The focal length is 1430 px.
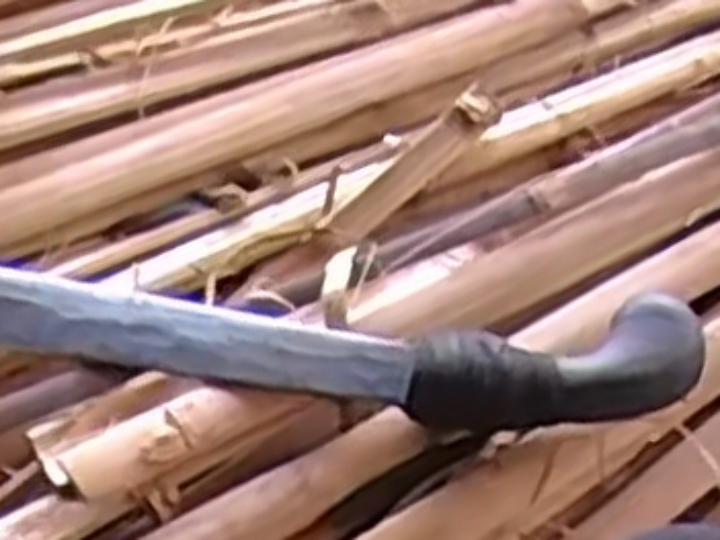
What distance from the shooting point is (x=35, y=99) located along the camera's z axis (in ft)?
2.491

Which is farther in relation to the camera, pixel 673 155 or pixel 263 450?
pixel 673 155

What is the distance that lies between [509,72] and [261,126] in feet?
0.485

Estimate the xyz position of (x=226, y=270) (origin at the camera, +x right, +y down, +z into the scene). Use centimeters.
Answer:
(-6.8, 0.0, 72.0)

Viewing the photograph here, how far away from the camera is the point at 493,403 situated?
648 mm

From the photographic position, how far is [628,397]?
65.3 centimetres

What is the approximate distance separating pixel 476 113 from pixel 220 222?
0.486 feet

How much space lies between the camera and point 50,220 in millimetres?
738

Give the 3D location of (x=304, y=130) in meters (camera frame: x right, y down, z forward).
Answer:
(-0.030, -0.075, 0.775)

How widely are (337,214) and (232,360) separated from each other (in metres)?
0.109

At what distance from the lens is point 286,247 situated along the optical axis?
0.732m

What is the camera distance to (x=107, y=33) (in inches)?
31.11

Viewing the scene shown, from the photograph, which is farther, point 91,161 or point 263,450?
point 91,161

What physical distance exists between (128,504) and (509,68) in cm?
34.0

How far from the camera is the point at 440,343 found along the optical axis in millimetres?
656

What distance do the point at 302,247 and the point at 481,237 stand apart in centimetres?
9.1

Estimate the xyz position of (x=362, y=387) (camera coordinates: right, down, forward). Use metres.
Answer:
(0.001, 0.054, 0.661)

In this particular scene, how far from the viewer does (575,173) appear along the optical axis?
746 millimetres

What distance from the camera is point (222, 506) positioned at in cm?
64.9

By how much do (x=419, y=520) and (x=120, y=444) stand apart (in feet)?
0.461

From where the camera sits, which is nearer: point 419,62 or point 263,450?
point 263,450
